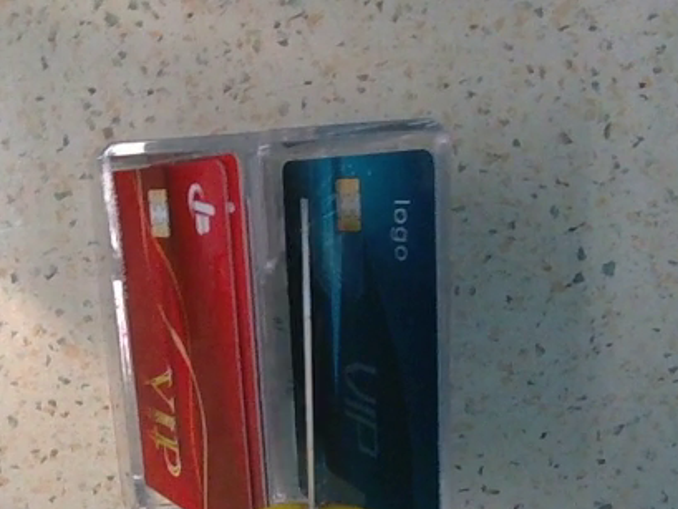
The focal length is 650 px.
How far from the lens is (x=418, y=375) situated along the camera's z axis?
0.12m

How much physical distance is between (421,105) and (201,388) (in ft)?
0.31

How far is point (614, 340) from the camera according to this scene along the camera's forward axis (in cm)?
18.7

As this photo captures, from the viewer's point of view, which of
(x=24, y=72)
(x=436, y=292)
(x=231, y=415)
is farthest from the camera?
(x=24, y=72)

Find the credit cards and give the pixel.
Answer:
(216,330)

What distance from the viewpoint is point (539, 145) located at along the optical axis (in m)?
0.18

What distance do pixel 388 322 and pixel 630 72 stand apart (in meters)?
0.11

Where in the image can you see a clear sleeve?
[269,143]

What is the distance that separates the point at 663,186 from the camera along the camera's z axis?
183 millimetres

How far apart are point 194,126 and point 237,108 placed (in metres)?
0.01

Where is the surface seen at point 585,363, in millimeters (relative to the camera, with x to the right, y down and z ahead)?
(70, 31, 187)

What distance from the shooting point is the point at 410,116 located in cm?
17.7

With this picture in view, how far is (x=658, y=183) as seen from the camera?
183mm

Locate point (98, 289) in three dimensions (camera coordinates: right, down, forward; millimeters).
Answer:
(-67, 10, 178)

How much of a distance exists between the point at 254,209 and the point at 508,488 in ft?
0.40

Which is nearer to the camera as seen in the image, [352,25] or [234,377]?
[234,377]

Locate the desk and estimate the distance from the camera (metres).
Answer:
(600, 57), 0.178 metres

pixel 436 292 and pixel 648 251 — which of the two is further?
pixel 648 251

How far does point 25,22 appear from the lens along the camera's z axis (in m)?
0.17

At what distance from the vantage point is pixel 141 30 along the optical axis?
171 mm
